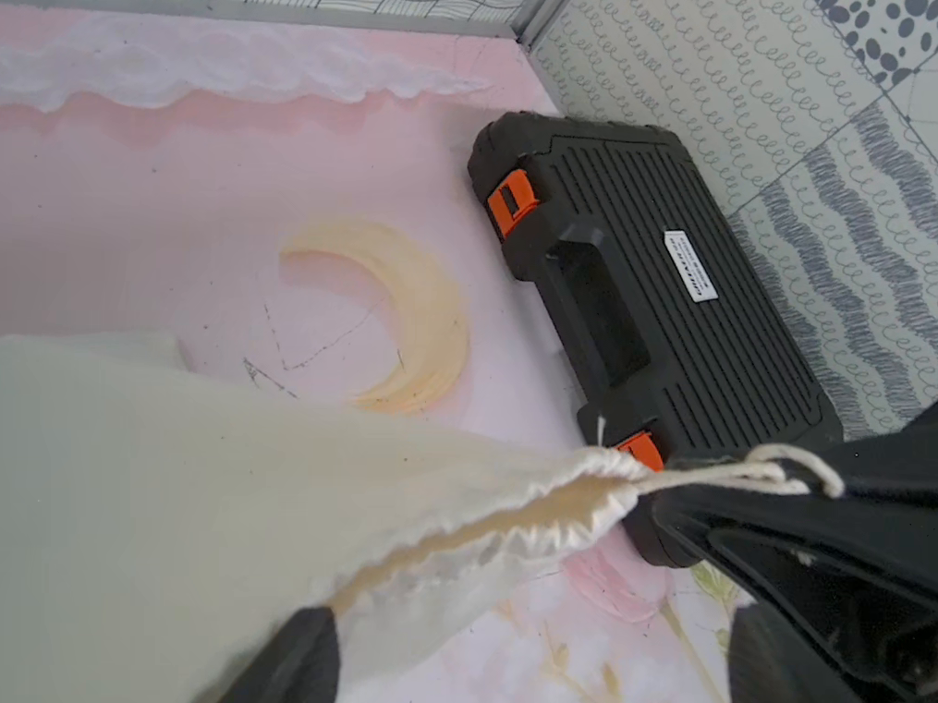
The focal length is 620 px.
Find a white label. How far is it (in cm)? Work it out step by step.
Position in the image: (701, 289)
Opposite edges: (672, 231), (706, 300)
Apparent size = sqrt((706 - 672)^2 + (300 - 231)^2) = 77 px
True size: about 7.0 cm
Distance = focal length * true size / apparent size = 620 * 7.0 / 77 = 56.4 cm
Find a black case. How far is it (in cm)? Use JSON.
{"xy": [695, 374], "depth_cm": 51.0}
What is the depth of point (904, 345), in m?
0.617
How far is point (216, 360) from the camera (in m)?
0.370
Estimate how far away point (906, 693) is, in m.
0.147
